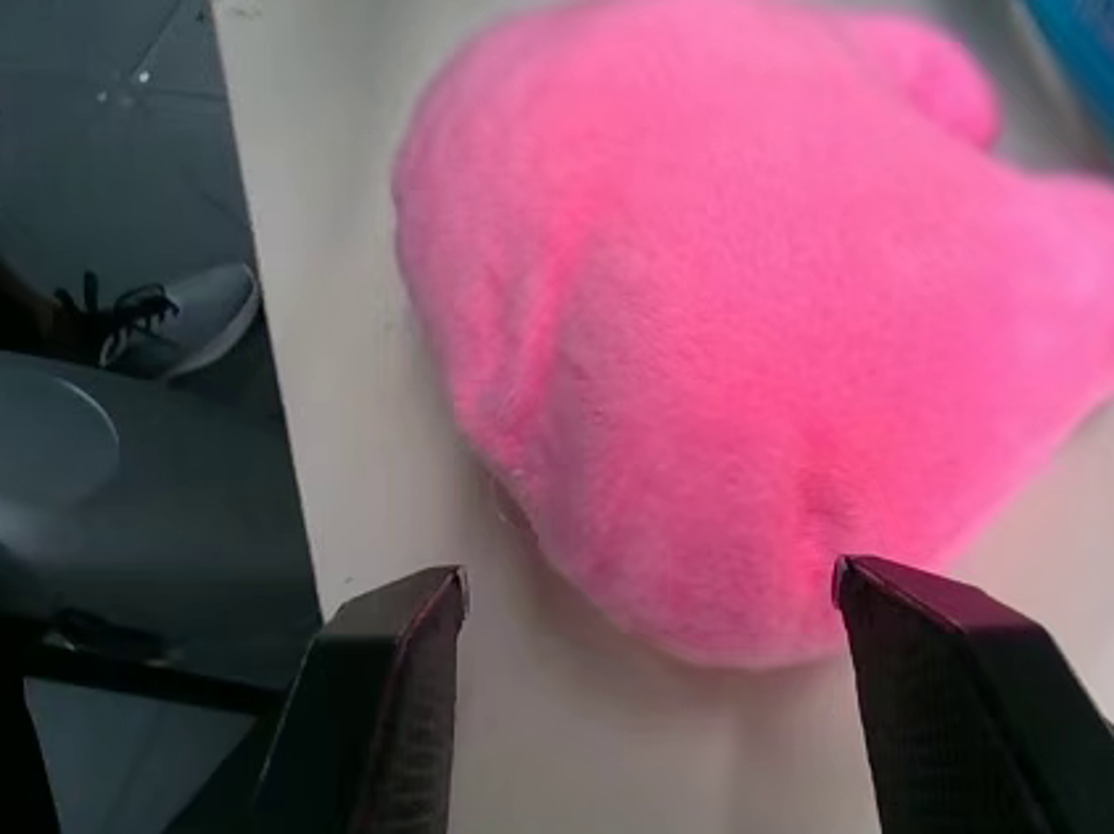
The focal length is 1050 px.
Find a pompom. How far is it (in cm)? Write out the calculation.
Position in the image: (769, 312)
Opposite edges: (512, 18), (984, 527)
Apparent size = √((984 − 512)² + (527 − 18)²) = 694 px
Physical size ≈ 7.9 cm
Depth = focal length × physical size / apparent size = 1050 × 7.9 / 694 = 12.0 cm
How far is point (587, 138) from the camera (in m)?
0.118
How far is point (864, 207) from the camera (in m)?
0.113
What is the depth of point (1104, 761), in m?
0.065
